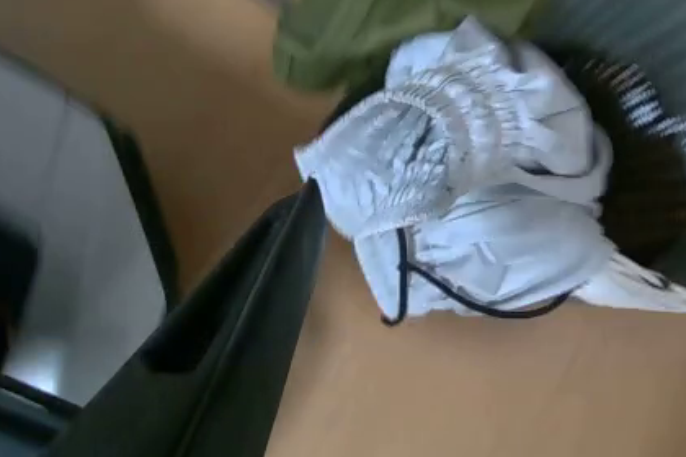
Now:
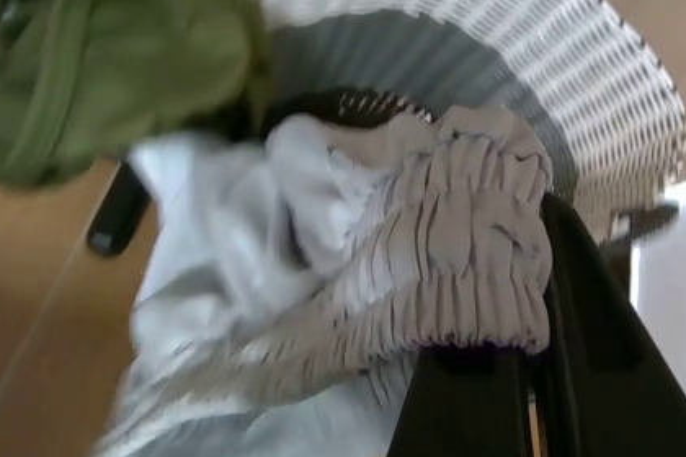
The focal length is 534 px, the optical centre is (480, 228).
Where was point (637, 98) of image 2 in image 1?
out of view
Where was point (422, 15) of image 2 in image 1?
out of view
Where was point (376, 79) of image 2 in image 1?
[612, 45]
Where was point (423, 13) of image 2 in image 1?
out of view
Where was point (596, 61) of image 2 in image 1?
out of view
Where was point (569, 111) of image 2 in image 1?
out of view
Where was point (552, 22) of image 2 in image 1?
out of view
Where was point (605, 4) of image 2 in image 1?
out of view
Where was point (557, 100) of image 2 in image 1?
out of view
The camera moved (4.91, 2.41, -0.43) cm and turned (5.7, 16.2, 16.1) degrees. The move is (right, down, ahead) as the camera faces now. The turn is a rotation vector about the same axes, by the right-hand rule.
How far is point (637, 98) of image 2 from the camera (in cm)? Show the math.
Same point in image 1: out of view, so can't triangulate
Estimated depth ≈ 60.6 cm
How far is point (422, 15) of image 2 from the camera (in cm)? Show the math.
Same point in image 1: out of view, so can't triangulate
Estimated depth ≈ 59.6 cm
